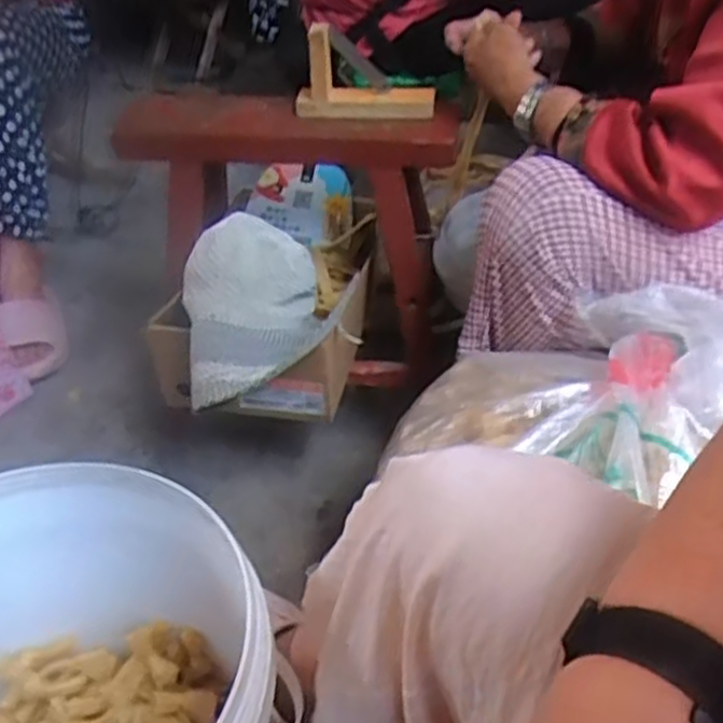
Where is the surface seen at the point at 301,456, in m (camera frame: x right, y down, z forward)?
(-0.083, 0.131, 1.099)

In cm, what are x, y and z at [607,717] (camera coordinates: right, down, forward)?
(7.3, 10.5, 23.4)

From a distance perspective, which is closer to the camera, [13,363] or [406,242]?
[406,242]

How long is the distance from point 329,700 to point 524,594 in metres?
0.214

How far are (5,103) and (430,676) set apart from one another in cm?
109.6

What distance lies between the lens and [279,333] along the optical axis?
85.6 cm

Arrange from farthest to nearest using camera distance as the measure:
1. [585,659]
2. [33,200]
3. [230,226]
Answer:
[33,200] > [230,226] > [585,659]

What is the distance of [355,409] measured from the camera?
112.7 centimetres

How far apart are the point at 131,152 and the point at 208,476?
410mm

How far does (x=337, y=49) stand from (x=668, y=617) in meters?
0.787

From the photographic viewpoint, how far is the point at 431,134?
872mm

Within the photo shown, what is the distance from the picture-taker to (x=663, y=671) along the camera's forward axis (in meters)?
0.244

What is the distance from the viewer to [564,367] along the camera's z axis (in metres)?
0.761

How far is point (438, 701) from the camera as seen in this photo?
18.04 inches

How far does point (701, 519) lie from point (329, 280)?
0.830m

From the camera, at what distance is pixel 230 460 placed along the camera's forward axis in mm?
1068

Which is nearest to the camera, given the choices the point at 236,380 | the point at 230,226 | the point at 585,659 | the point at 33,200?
the point at 585,659

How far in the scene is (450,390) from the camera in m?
0.774

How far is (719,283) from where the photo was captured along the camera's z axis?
0.758 meters

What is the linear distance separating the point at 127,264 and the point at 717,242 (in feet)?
3.863

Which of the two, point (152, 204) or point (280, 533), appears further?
point (152, 204)

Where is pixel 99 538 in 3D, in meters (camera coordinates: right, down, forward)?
(-0.209, 0.141, 0.638)

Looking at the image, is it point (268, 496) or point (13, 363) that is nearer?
point (268, 496)
